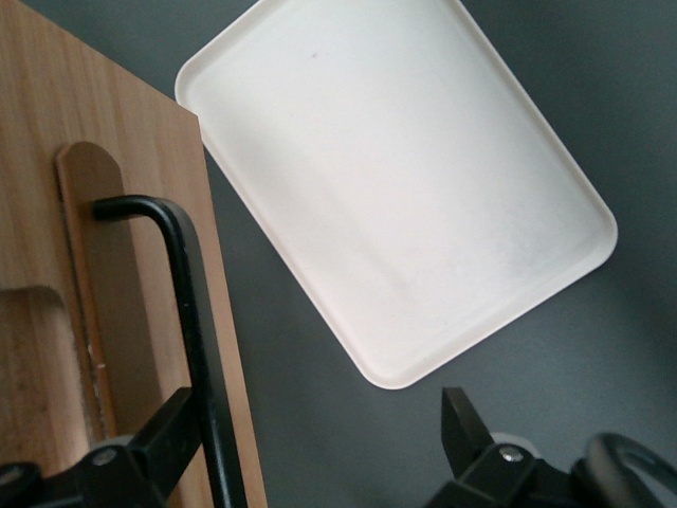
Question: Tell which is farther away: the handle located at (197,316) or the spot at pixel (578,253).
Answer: spot at pixel (578,253)

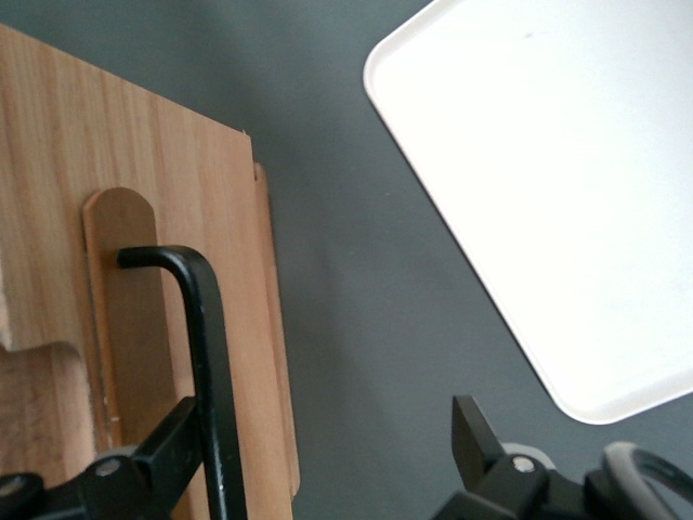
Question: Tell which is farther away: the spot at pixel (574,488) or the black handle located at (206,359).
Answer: black handle located at (206,359)

